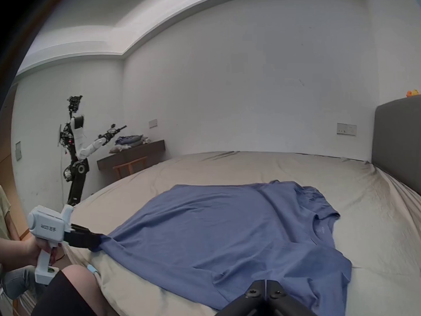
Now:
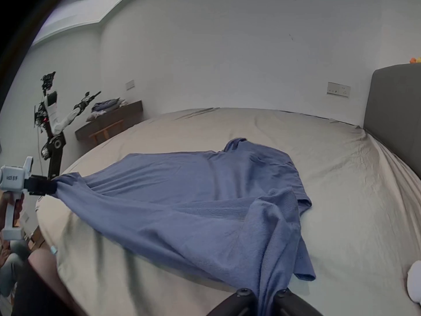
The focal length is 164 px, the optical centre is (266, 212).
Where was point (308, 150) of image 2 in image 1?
[331, 188]
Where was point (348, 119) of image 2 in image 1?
[357, 156]
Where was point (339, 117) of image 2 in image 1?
[349, 155]
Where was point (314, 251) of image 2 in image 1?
[354, 262]
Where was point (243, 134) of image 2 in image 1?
[273, 176]
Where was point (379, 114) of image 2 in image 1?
[384, 147]
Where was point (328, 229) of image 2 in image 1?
[361, 247]
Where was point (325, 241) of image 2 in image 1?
[361, 255]
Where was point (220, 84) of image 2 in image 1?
[240, 128]
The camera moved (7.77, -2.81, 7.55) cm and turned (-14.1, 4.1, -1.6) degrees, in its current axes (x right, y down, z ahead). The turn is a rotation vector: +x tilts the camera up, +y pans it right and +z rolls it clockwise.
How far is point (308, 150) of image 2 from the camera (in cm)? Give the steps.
In image 1: (331, 188)
Lens distortion: too large to triangulate
Depth by eye ≈ 51.2 cm
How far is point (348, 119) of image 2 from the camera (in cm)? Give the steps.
In image 1: (357, 156)
Lens distortion: too large to triangulate
Depth by eye ≈ 106.7 cm
